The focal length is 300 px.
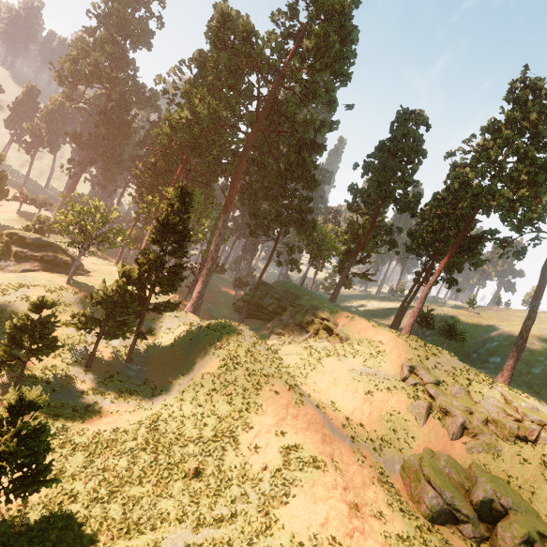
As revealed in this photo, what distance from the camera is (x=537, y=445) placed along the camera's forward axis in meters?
19.6

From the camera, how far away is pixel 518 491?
61.5 ft

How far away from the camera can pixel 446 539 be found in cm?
1582

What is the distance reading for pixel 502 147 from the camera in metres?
30.5

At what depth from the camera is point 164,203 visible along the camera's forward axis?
25.8 metres

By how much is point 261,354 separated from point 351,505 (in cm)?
1179

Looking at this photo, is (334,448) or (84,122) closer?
(334,448)

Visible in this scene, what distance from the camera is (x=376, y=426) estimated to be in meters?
22.9

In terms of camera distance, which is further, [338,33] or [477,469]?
[338,33]

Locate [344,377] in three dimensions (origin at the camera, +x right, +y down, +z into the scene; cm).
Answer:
(624, 909, 2612)

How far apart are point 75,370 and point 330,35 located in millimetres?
41864

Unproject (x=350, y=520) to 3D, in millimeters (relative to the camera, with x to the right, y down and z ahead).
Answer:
(3608, 11533, 14070)

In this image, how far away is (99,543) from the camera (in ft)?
37.9

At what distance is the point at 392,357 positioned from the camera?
1104 inches

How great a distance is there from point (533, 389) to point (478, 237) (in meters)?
17.5

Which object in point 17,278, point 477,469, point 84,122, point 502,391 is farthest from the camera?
point 84,122

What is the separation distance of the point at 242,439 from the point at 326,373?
11404 millimetres

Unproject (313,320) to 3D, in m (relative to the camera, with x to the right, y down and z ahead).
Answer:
(4.65, 5.39, 34.31)

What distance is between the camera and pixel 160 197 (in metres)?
50.6

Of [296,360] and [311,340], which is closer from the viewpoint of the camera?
[296,360]

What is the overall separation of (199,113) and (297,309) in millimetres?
31094

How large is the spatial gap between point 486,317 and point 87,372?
197 feet

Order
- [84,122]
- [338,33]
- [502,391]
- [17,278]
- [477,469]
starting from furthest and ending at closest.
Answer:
1. [84,122]
2. [338,33]
3. [17,278]
4. [502,391]
5. [477,469]
